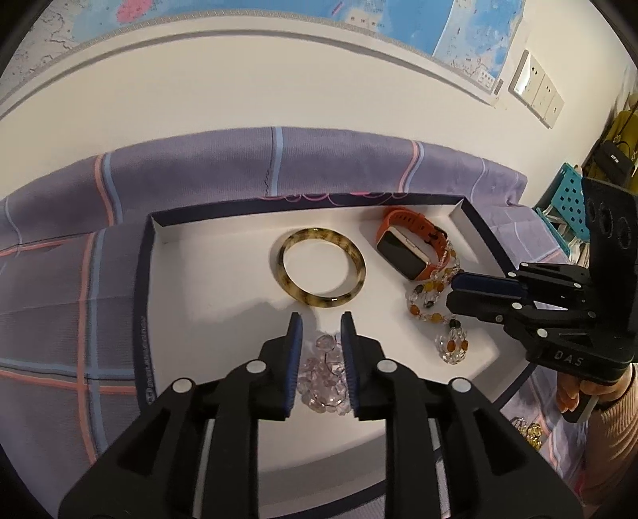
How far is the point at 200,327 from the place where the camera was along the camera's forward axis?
12.7 centimetres

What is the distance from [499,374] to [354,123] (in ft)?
0.912

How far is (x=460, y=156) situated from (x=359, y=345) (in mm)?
336

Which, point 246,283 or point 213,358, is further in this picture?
point 246,283

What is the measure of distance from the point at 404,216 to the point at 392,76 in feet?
0.486

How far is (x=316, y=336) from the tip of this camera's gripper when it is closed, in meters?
0.016

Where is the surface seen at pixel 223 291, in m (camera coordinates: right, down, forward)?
(-0.061, 0.021, 0.144)

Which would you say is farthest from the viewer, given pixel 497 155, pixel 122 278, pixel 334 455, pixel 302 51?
pixel 497 155

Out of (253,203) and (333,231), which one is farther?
(333,231)

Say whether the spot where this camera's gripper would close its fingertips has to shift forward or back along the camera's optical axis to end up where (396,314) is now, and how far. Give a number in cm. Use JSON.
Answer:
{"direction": "forward", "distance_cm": 3.3}

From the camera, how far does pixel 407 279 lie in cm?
18.3

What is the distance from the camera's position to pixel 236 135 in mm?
189

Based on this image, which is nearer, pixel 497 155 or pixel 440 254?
pixel 440 254

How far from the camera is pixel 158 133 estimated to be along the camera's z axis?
0.531 ft

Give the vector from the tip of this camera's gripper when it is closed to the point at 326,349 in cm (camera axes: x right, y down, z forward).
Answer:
(0.4, 1.6, 0.1)

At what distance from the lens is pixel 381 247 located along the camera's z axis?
0.189 m

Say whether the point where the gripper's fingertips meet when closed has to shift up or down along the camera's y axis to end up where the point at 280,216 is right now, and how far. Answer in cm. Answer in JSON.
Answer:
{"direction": "up", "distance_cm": 6.5}

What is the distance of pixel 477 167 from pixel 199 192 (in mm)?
393

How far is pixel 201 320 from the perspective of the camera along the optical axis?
0.425 feet

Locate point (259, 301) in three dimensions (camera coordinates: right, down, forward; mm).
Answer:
(-38, 26, 146)

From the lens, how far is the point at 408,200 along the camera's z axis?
209mm

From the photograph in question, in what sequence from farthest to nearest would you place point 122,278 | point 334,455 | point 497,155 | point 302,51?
point 497,155, point 302,51, point 122,278, point 334,455

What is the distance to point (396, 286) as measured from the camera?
0.580 ft

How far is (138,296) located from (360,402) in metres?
0.119

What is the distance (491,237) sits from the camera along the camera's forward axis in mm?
210

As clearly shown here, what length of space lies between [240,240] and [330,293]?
7.3 centimetres

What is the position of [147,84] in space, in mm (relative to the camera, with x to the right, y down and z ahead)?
(-140, -141, 123)
